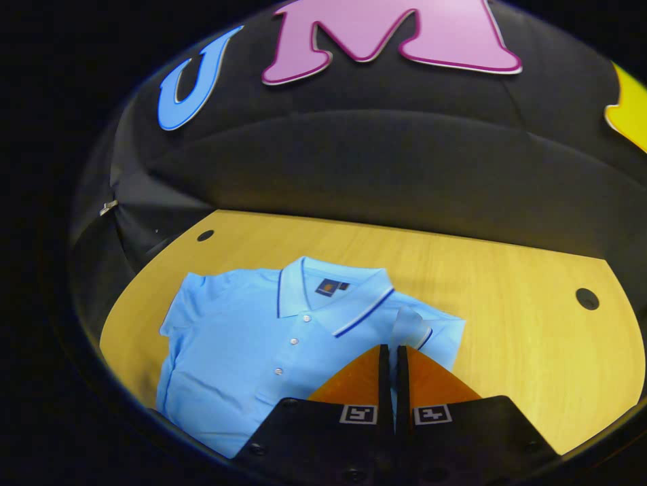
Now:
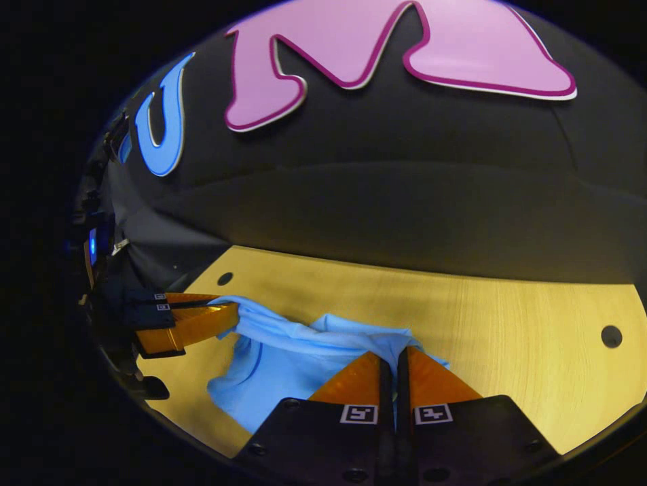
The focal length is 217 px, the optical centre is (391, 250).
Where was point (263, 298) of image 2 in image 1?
[237, 254]
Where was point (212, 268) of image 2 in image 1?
[192, 230]
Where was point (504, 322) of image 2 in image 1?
[474, 273]
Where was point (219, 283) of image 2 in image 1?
[199, 239]
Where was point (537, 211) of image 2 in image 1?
[499, 164]
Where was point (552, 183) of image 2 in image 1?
[511, 139]
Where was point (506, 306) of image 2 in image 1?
[475, 261]
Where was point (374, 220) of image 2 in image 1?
[356, 169]
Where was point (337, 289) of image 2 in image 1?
[313, 241]
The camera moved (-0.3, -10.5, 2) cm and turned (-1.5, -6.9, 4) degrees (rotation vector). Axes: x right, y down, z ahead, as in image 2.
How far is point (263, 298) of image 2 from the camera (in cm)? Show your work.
Same point in image 1: (237, 254)
Lens distortion: too large to triangulate
Estimated depth: about 41.1 cm
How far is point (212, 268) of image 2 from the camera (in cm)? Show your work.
Same point in image 1: (192, 230)
Lens distortion: too large to triangulate
Estimated depth: about 51.3 cm
